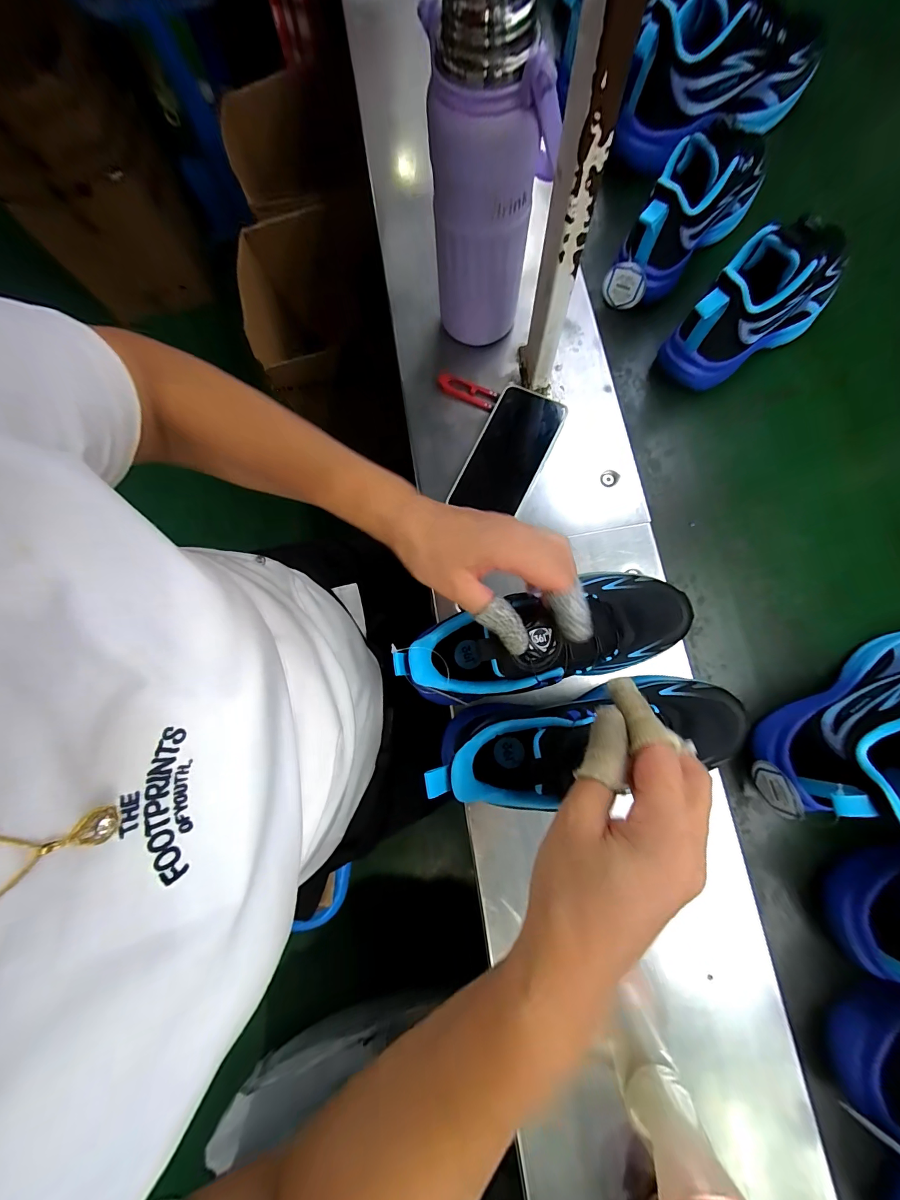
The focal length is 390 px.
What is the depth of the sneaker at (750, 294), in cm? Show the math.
Edge pixels: (831, 224), (687, 388)
True size across the view ≈ 22.8 cm
Apparent size = sqrt((831 - 687)^2 + (388 - 224)^2) = 218 px
Depth = focal length * true size / apparent size = 390 * 22.8 / 218 = 40.8 cm
